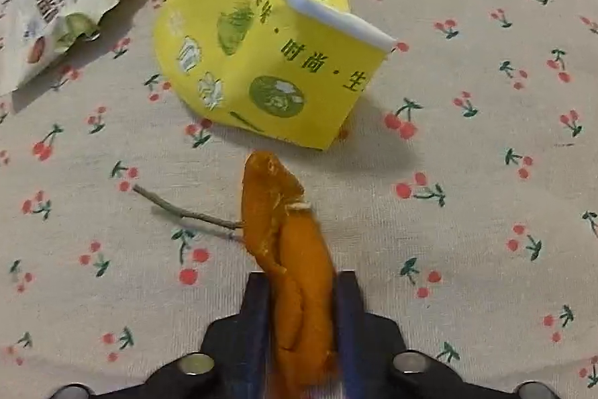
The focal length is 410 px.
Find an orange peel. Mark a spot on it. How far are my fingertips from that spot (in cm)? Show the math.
Where the fingertips would meet: at (307, 294), depth ≈ 12.9 cm
Orange peel: at (283, 239), depth ≈ 12.7 cm
Forward = object depth − fingertip depth = 12.7 − 12.9 = -0.2 cm
Right of the fingertips ≈ -0.7 cm
Down from the fingertips ≈ -1.8 cm
Straight-line distance = √(forward² + right² + down²) = √((-0.2)² + (-0.7)² + (-1.8)²) = 1.9 cm
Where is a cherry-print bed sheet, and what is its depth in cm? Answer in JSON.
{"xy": [568, 178], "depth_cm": 13.7}
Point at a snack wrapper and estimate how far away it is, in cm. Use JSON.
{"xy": [71, 10], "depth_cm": 16.1}
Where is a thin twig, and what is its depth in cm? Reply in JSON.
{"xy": [182, 212], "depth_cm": 13.9}
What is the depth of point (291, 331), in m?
0.109
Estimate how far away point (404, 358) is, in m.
0.079
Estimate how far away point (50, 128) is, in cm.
16.0
